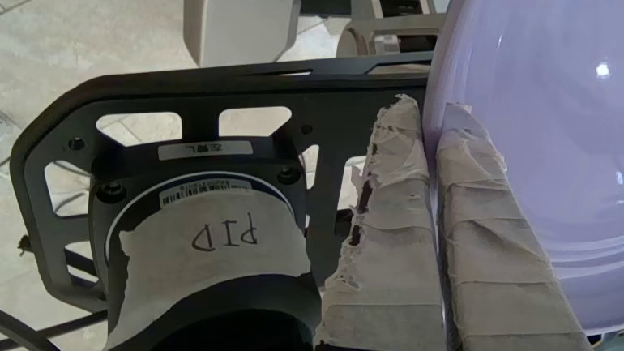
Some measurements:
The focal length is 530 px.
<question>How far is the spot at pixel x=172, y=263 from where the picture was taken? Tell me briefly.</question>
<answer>I'd estimate 21.1 cm.</answer>
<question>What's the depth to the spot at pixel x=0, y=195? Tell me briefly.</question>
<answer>I'd estimate 136.5 cm.</answer>
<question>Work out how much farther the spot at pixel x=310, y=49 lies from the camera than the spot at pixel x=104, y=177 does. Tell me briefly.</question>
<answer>100.4 cm farther.</answer>
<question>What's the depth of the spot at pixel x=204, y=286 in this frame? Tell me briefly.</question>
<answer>Around 19.9 cm.</answer>
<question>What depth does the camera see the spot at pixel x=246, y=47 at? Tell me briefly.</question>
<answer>94.8 cm.</answer>
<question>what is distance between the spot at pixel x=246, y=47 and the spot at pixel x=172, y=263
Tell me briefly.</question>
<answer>Approximately 78.5 cm.</answer>
